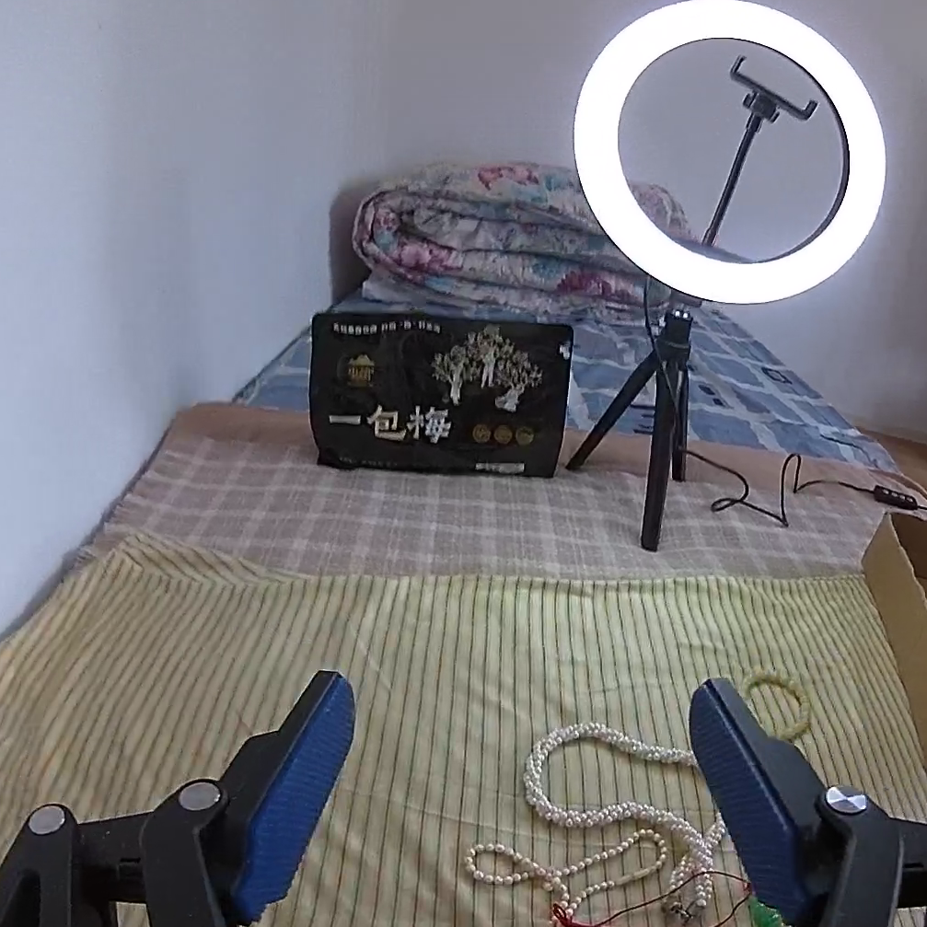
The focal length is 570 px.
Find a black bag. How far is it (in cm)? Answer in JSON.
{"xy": [404, 388], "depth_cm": 48.9}
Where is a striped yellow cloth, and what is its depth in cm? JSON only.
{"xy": [158, 654], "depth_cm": 30.1}
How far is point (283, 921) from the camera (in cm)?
19.9
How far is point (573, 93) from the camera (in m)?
1.213
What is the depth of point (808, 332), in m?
1.636
